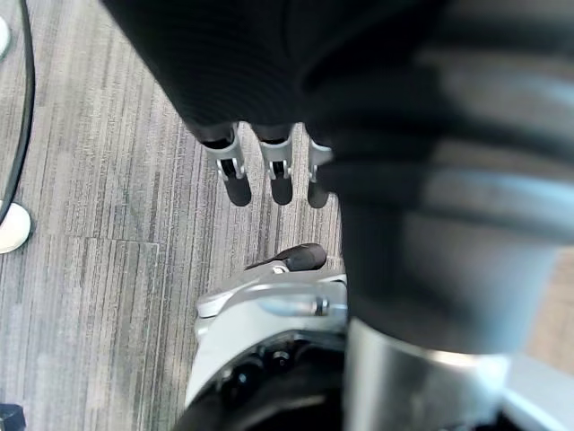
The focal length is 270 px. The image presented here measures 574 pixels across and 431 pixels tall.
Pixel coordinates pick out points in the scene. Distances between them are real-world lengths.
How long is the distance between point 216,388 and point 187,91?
9.7 centimetres

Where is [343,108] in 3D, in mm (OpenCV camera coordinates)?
(11, -26, 61)

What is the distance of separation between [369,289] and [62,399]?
0.767 m

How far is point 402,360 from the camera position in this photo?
0.067 meters

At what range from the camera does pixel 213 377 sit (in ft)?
0.329

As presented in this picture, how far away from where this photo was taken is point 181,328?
0.562 meters

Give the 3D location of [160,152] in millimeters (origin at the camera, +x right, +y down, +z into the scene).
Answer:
(-271, -145, 552)

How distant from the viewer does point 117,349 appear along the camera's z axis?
0.554 m

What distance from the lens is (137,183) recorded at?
1.804ft

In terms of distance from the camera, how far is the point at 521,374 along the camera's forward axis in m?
0.095

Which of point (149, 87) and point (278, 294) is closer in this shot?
point (278, 294)

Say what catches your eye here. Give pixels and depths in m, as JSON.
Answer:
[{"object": "grey striped carpet", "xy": [107, 180], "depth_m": 0.546}]

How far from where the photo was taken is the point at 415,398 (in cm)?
6.8

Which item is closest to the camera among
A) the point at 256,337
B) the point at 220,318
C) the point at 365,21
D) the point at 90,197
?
the point at 365,21

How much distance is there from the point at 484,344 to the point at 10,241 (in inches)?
29.04

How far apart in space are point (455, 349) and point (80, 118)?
71.0cm

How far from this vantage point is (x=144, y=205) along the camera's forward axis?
55.2 cm

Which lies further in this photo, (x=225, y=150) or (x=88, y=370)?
(x=88, y=370)
